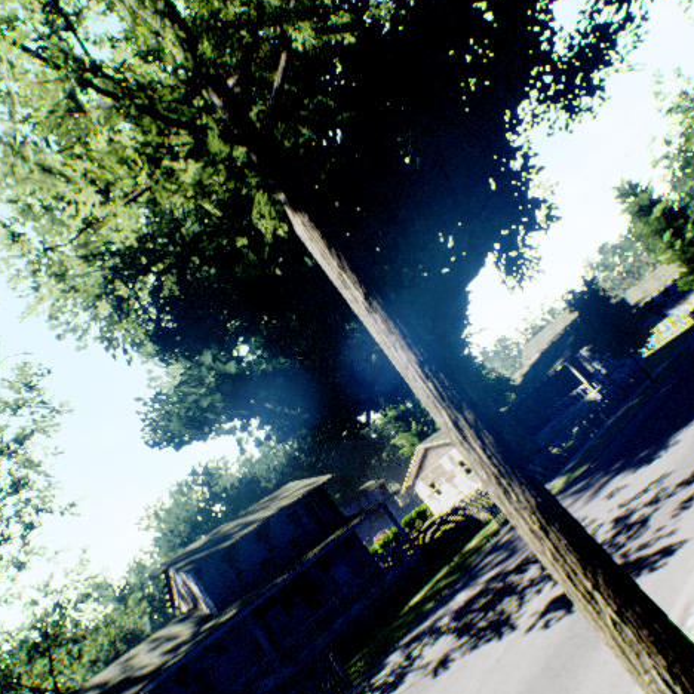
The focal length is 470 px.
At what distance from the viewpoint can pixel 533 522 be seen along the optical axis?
20.7 ft

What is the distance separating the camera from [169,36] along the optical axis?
7.19m

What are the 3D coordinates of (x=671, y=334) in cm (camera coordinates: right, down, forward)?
(3481, -112, 5301)

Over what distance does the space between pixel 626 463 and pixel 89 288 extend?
19.4 m

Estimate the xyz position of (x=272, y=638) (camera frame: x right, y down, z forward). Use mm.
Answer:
(-4345, 16806, 25917)

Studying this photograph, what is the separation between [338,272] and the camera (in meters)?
7.99

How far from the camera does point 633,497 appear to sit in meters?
13.9

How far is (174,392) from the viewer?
28.6 metres

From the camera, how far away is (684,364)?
29.4 metres

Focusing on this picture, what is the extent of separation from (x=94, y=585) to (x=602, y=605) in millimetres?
63187

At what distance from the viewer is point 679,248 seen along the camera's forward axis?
52.7m

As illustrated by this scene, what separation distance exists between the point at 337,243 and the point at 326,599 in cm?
2672

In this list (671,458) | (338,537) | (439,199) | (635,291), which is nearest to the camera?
(671,458)

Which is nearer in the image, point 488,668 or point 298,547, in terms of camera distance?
point 488,668

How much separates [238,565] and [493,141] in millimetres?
29730

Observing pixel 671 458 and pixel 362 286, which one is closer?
pixel 362 286

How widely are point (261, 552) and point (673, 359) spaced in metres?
30.3

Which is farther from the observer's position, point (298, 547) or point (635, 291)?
point (635, 291)

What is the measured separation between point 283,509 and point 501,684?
72.0ft

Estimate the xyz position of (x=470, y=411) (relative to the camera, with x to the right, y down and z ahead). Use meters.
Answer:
(1.77, 0.95, 6.88)

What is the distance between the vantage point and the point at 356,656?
19.6 m

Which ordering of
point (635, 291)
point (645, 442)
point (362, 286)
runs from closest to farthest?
point (362, 286)
point (645, 442)
point (635, 291)

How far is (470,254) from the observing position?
30.5 meters
